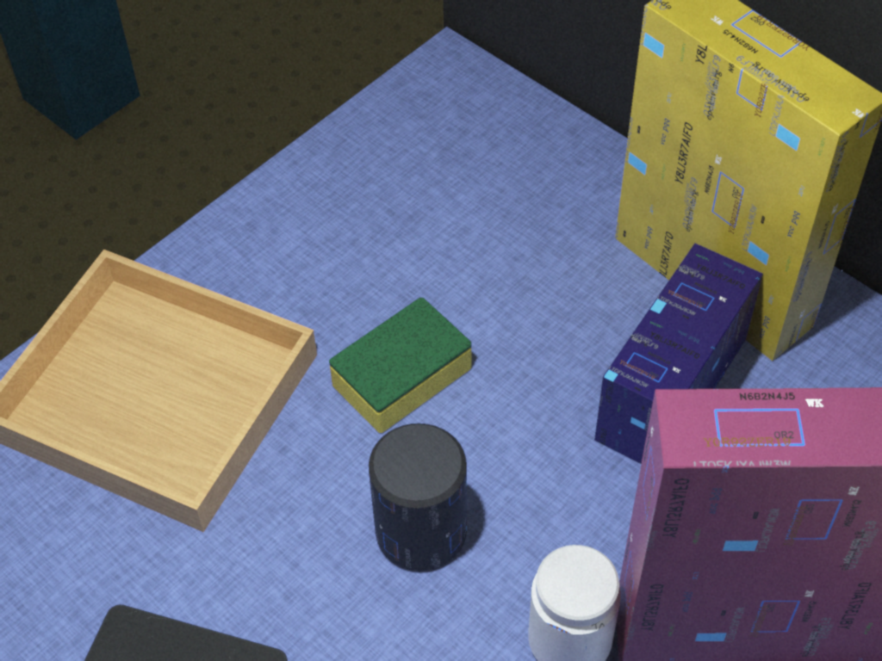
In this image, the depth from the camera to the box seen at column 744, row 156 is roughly 113.4 cm.
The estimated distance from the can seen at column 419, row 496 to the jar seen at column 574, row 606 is 13.9 cm.
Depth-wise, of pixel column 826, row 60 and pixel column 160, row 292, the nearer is pixel column 826, row 60.
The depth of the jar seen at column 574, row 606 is 102.1 cm.
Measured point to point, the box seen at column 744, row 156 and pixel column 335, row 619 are 48.4 cm apart.
